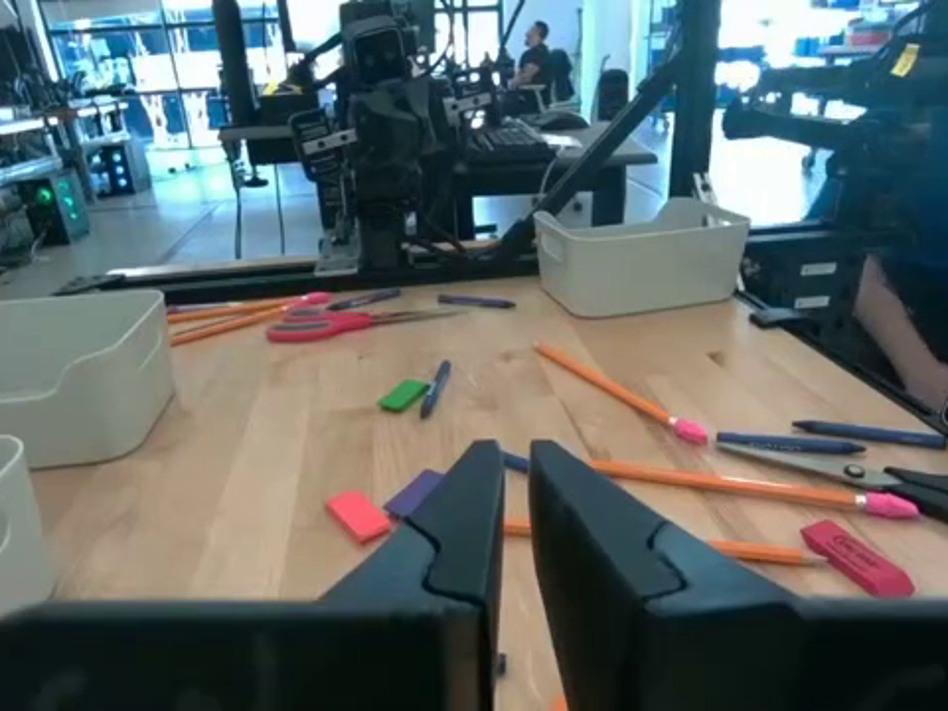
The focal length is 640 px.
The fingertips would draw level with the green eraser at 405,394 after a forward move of 362 mm.
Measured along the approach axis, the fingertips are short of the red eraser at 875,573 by 155 mm.
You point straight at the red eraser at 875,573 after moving 190 mm right and 144 mm down.
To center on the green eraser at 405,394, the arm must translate left.
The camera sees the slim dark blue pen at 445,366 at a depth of 542 mm.
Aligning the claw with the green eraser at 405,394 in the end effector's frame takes 51 mm left and 138 mm down.
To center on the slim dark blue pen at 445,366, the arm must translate left.
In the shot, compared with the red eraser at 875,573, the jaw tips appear higher.
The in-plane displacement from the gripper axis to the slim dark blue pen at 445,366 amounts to 21 mm left and 134 mm down.
